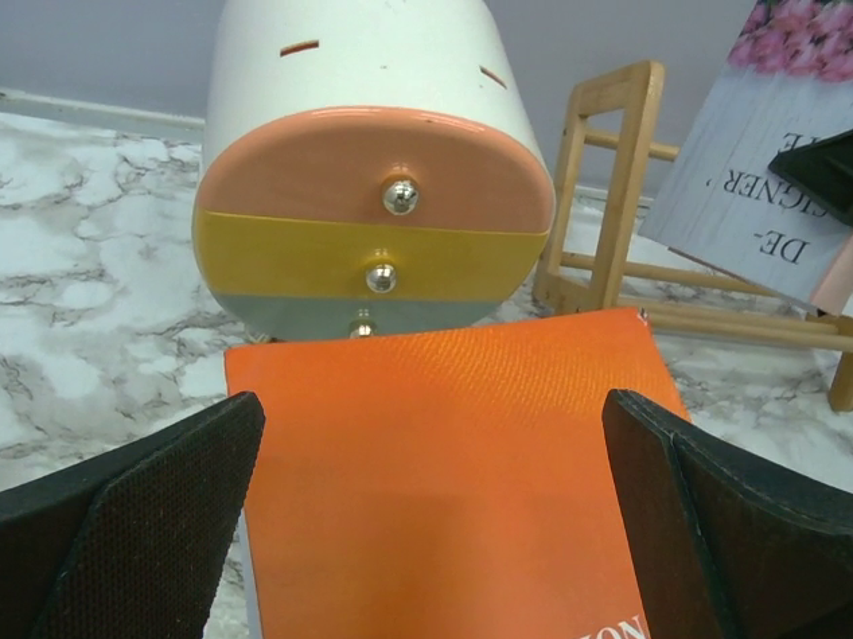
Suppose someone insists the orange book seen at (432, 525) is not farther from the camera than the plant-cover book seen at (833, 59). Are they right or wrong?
Right

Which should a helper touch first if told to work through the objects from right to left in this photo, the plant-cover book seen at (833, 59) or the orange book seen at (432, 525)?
The plant-cover book

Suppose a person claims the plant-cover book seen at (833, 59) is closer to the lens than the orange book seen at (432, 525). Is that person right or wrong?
Wrong

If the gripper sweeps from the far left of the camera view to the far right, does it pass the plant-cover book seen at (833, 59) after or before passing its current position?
After

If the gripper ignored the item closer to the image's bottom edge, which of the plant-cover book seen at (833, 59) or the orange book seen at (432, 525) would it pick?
The plant-cover book

